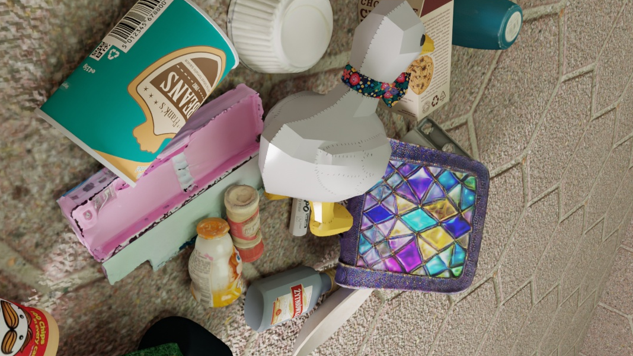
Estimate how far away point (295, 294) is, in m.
0.77
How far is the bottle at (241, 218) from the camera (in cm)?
64.9
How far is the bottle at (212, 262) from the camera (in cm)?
63.6
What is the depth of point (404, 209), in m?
0.69
